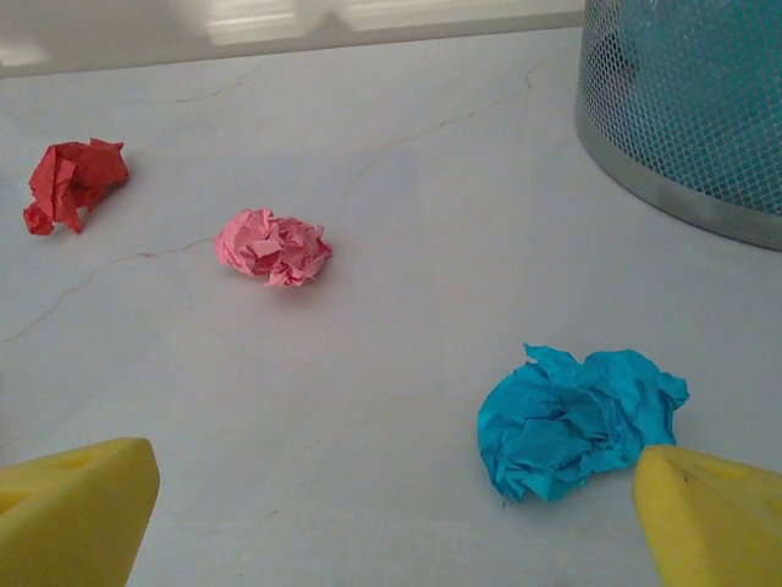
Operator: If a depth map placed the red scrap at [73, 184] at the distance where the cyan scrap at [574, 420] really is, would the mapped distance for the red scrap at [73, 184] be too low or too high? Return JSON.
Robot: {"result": "too low"}
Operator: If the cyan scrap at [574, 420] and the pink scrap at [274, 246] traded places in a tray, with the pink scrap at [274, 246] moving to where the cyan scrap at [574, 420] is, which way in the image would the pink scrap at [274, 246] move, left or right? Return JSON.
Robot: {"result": "right"}
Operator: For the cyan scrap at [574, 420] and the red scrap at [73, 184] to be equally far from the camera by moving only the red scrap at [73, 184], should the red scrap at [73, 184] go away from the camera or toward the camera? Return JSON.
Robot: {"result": "toward the camera"}
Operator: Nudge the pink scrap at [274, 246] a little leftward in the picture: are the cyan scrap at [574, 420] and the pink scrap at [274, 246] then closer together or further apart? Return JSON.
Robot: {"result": "further apart"}
